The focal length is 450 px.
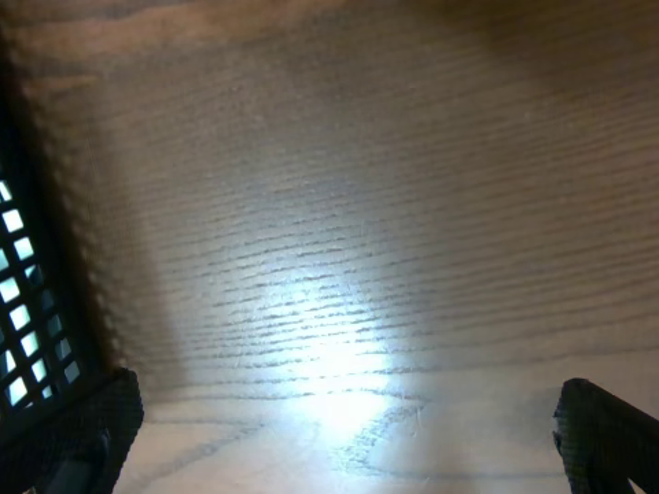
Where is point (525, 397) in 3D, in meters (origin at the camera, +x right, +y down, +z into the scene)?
(0.097, 0.074, 0.216)

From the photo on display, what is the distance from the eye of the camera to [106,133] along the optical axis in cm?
19.5

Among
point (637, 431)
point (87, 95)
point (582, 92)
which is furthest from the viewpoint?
point (87, 95)

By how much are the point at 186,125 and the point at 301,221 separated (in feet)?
0.208

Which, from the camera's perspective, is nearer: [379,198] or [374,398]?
[379,198]

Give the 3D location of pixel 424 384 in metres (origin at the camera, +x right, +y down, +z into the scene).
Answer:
(0.047, 0.068, 0.219)

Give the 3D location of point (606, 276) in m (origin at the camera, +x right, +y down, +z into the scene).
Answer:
(0.122, 0.013, 0.191)

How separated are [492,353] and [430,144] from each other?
0.340 feet

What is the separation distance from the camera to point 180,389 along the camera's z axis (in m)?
0.236

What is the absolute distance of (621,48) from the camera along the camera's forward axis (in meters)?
0.162

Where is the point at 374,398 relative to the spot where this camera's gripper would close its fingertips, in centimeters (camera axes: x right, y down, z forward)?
(2.0, 4.3, 13.0)

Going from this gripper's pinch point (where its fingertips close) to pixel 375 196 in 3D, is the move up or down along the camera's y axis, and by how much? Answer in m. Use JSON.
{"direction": "up", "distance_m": 0.056}

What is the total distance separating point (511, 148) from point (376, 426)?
0.151 m

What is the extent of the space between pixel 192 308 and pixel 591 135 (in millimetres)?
192

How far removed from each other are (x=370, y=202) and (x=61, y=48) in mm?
143

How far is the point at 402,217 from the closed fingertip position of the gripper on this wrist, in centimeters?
11.2

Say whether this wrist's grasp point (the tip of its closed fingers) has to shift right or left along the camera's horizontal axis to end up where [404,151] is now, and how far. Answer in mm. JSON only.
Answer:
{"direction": "right", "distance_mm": 28}

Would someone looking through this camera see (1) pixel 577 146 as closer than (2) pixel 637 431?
No

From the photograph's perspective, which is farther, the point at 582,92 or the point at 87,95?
the point at 87,95

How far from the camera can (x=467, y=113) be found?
17.6 cm

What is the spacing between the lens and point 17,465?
0.215ft

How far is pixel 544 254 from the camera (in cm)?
19.1

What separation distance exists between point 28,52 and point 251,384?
17.9 cm

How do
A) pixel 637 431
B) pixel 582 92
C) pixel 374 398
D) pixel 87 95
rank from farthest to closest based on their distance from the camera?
pixel 374 398, pixel 87 95, pixel 582 92, pixel 637 431

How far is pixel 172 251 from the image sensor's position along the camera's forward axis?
0.210m

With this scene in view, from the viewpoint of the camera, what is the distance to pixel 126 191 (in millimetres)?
203

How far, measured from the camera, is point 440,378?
0.217 meters
